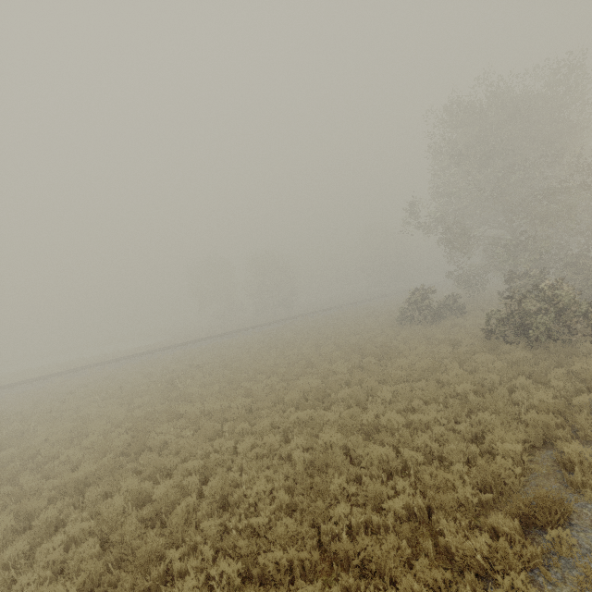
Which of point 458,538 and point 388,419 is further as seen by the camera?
point 388,419

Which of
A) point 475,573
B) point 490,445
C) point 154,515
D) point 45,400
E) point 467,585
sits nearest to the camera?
point 467,585

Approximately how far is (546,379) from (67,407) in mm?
21731

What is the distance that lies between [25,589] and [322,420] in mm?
7259

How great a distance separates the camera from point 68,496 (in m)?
7.95

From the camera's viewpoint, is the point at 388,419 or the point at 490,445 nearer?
the point at 490,445

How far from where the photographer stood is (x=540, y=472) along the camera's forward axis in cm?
617

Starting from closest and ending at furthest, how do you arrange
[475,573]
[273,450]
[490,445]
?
[475,573] < [490,445] < [273,450]

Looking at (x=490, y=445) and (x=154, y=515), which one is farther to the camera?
(x=490, y=445)

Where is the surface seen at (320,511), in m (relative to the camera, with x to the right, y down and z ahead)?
(0.48, 4.20, 5.76)

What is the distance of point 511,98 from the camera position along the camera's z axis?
21.9 m

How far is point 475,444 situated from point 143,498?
825cm

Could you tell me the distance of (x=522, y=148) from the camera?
72.1 ft

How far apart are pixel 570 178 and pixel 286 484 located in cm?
2378

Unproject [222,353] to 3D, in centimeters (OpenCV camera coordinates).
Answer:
(-641, 504, 2581)

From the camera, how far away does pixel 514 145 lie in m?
21.7

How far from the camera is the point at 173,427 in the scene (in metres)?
11.5

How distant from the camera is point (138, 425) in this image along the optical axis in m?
11.3

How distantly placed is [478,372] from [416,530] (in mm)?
7994

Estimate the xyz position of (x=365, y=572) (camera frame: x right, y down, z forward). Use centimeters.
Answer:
(108, 429, 459)

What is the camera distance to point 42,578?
18.4 ft

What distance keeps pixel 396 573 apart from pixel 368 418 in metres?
4.39

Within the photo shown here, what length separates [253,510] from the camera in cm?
631
